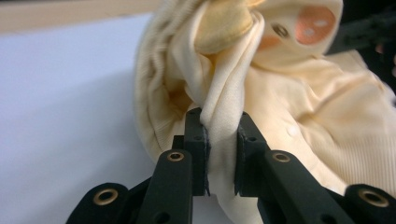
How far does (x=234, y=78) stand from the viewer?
0.088 m

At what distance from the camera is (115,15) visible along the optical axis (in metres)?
0.316

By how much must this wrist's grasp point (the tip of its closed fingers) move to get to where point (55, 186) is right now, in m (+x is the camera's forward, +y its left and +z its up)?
(0.017, 0.102, -0.041)

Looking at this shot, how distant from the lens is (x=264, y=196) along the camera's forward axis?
69mm

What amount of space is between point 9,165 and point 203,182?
5.43 inches

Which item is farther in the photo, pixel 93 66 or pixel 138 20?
pixel 138 20

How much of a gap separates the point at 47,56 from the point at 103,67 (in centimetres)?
5.2

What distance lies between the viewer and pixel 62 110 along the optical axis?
16.8 cm

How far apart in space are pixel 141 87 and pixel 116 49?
0.148m

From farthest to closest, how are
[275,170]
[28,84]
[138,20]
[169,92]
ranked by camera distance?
1. [138,20]
2. [28,84]
3. [169,92]
4. [275,170]

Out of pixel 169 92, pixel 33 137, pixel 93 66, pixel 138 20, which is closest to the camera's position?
pixel 169 92

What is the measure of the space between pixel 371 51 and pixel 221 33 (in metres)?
0.221

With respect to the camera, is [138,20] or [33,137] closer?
[33,137]

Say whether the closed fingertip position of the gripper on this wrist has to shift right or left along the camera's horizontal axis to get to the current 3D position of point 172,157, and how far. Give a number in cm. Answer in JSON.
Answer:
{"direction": "left", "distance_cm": 1.9}

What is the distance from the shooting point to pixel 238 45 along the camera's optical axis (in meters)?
0.088

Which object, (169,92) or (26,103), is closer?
(169,92)

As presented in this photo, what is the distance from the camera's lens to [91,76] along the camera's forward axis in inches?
7.89

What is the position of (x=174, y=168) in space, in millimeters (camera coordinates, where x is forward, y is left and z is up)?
(65, 7, -18)

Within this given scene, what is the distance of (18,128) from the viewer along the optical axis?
0.149 m

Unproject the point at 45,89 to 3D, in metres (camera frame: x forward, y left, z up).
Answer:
(0.176, 0.133, 0.019)

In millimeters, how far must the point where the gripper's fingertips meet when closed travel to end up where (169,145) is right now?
35

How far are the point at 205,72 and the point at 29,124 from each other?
0.484 feet

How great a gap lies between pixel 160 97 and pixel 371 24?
208 millimetres

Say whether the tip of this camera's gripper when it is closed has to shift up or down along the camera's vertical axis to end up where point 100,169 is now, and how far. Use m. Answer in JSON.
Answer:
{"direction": "down", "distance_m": 0.034}

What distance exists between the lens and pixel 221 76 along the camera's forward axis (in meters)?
0.087

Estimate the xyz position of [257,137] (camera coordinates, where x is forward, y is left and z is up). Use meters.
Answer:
(0.079, -0.023, -0.010)

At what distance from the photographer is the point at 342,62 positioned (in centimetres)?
20.8
